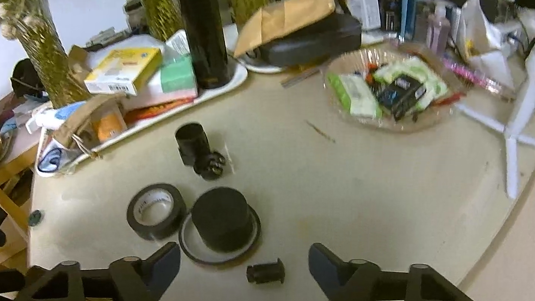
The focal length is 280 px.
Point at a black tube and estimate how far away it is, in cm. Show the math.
Location: (192, 142)
Edge pixels: (185, 124), (198, 157)
Size in the image = sqrt((198 - 185)**2 + (157 - 124)**2) = 35 px
True size ~ 4.8 cm
Depth = focal length * true size / size in the image = 280 * 4.8 / 35 = 38.4 cm
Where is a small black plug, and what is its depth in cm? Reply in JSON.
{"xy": [265, 272], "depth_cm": 25.5}
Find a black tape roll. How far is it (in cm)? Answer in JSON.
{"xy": [155, 216], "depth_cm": 33.6}
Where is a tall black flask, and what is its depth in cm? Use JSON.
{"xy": [204, 27], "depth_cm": 40.9}
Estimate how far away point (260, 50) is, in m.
0.481
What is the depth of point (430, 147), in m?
0.341
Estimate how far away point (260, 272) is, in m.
0.256
